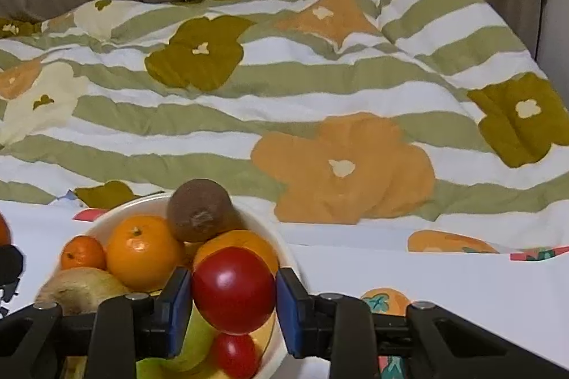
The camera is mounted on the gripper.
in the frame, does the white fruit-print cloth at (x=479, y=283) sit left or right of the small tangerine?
right
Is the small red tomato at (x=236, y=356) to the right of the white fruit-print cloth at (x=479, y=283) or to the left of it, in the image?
left
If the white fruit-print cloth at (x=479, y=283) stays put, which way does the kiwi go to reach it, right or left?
right
